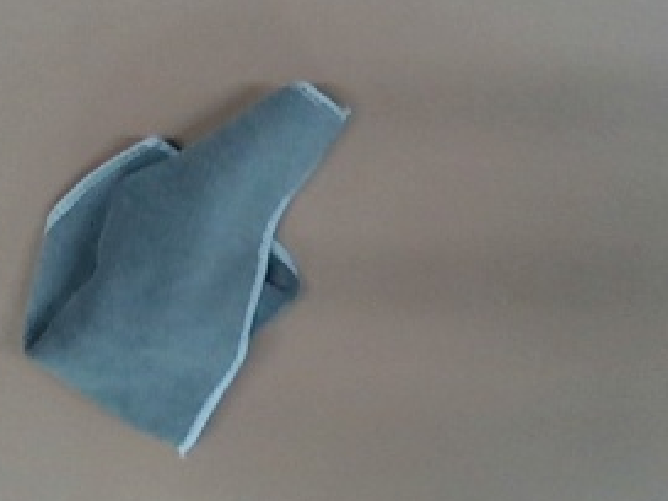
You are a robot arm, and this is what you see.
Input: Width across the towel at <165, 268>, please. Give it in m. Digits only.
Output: 0.128
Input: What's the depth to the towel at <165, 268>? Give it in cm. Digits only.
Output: 48.3
